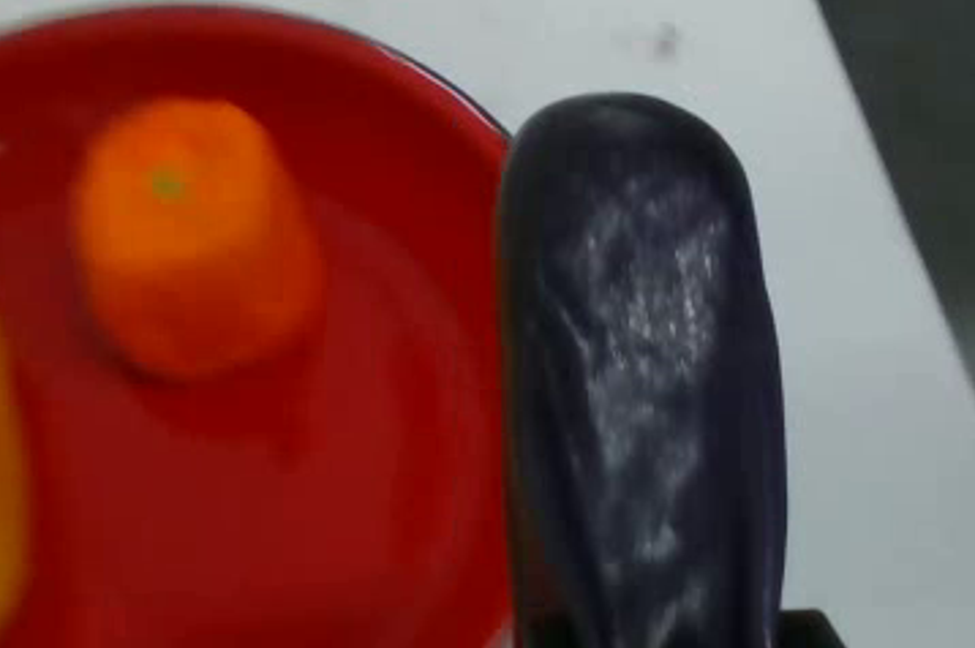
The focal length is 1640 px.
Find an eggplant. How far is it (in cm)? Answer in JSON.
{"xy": [635, 314], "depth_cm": 18.4}
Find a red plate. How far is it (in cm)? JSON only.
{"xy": [265, 600], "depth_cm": 41.4}
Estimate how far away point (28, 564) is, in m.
0.423
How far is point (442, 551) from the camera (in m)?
0.416
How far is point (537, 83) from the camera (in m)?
0.492
